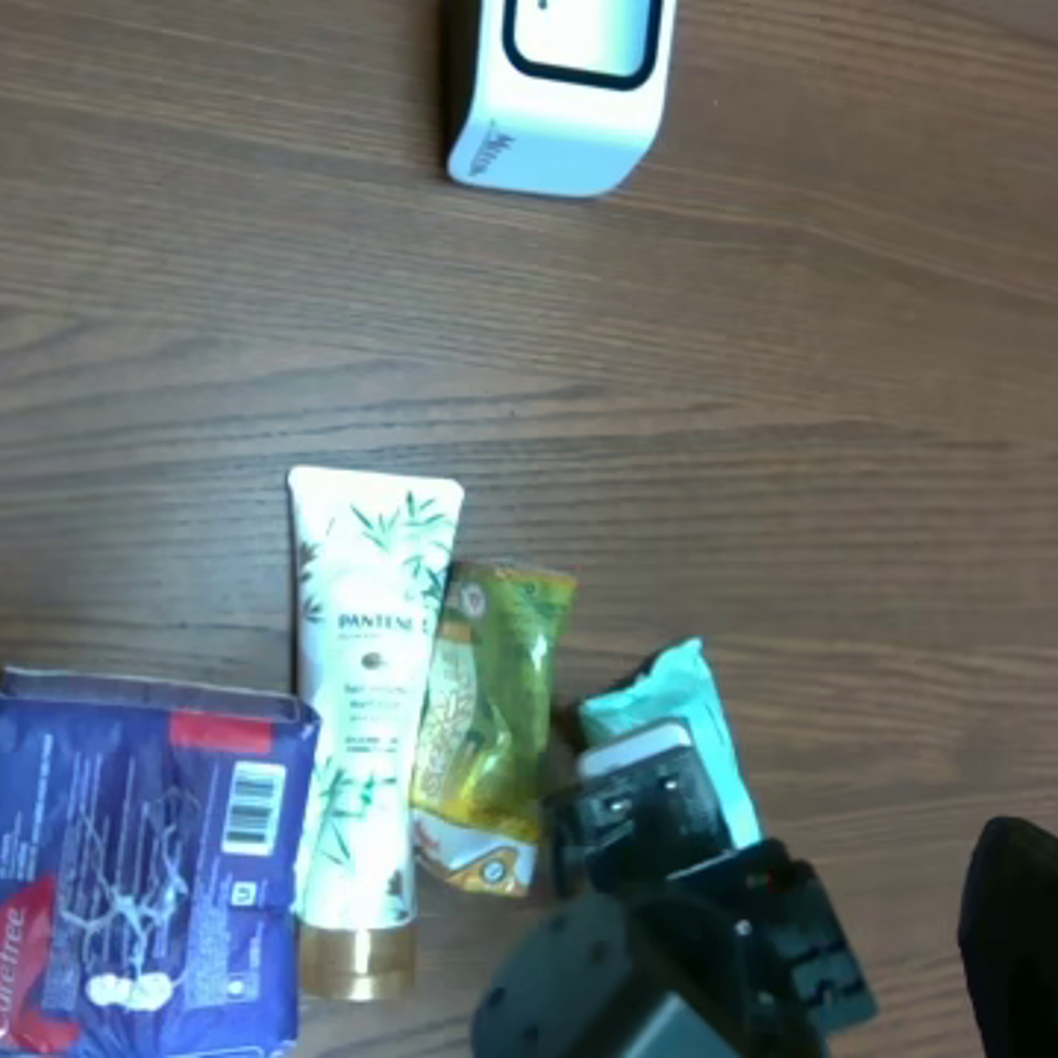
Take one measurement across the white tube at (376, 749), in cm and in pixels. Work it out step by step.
Physical span ≈ 21.3 cm
Edge pixels: (376, 474), (376, 997)
Span in the image = 997 - 474 = 523 px
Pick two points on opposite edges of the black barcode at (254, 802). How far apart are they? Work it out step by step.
Physical span ≈ 3.4 cm
Edge pixels: (246, 853), (262, 761)
Span in the image = √((262 - 246)² + (853 - 761)²) = 93 px
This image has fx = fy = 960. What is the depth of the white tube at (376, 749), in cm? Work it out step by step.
Depth = focal length · physical span / span in the image = 960 · 21.3 / 523 = 39.1 cm
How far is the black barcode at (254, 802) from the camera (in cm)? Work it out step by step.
Depth = focal length · physical span / span in the image = 960 · 3.4 / 93 = 35.1 cm
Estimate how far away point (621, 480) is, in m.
0.47
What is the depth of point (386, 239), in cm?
44.1
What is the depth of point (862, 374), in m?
0.52
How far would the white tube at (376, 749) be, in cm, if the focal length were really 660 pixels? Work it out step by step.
Depth = focal length · physical span / span in the image = 660 · 21.3 / 523 = 26.9 cm
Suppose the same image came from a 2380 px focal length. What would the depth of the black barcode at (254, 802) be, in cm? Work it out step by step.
Depth = focal length · physical span / span in the image = 2380 · 3.4 / 93 = 87.0 cm
